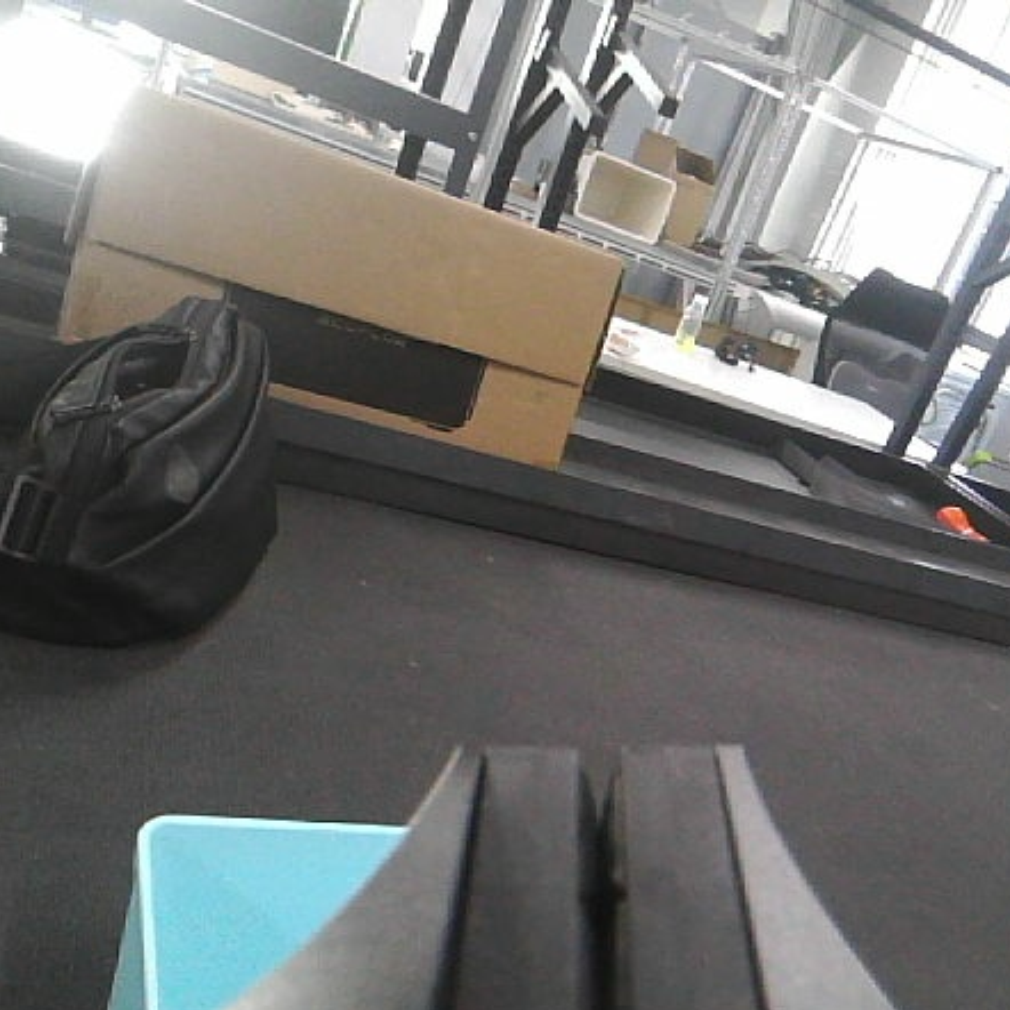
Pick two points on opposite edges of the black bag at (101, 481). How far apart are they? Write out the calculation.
Actual size ≈ 17.9 cm
Endpoints: (42, 403), (207, 619)
Size in the image = √((207 − 42)² + (619 − 403)²) = 272 px
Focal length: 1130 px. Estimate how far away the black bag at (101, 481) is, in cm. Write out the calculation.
Depth = focal length × actual size ÷ size in the image = 1130 × 17.9 ÷ 272 = 74.4 cm
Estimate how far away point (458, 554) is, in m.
1.06
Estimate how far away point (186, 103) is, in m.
0.98
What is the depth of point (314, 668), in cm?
79.0
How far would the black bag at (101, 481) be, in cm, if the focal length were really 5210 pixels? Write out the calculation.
Depth = focal length × actual size ÷ size in the image = 5210 × 17.9 ÷ 272 = 342.9 cm
